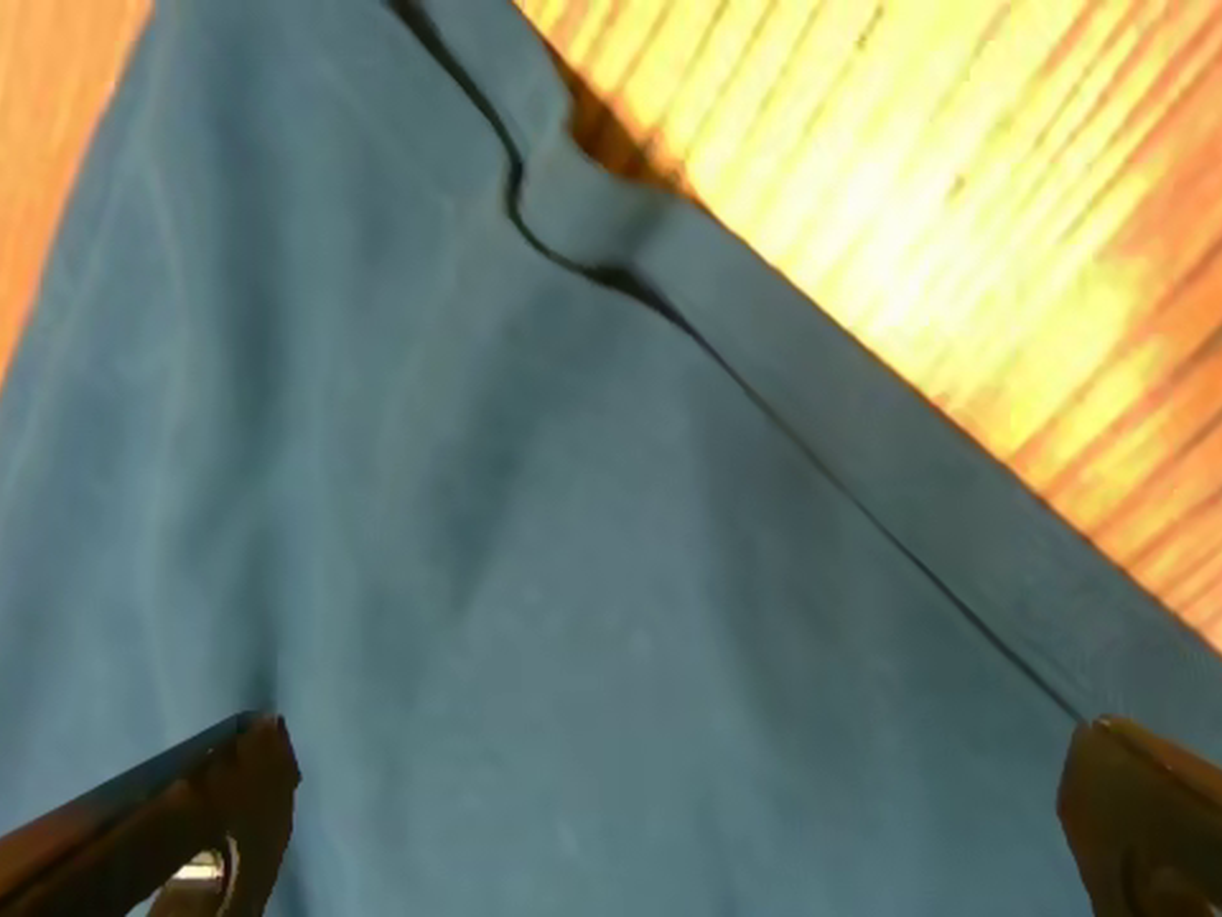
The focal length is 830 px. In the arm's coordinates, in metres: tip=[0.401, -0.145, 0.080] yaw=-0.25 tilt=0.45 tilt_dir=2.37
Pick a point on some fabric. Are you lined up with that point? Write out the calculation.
Fabric: pixel (456, 482)
Where the gripper would land: (837, 545)
Gap right in the picture ≈ -0.099 m
Gap up in the picture ≈ 0.003 m
Picture right, in the arm's axes = (cos(yaw), sin(yaw)) = (cos(-0.25), sin(-0.25)) = (0.969, -0.247)
Picture up, in the arm's axes = (-sin(yaw), cos(yaw)) = (0.247, 0.969)
Move = gap right × picture right + gap up × picture up = -0.099 × (0.969, -0.247) + 0.003 × (0.247, 0.969) = (-0.095, 0.027) m
Target = tip + move = (0.401, -0.145) + (-0.095, 0.027) = (0.306, -0.118) m
Length of the move = √((-0.095)² + 0.027²) = 0.099 m
Lined up (within 0.02 m)? 0.099 ≥ 0.02, so no
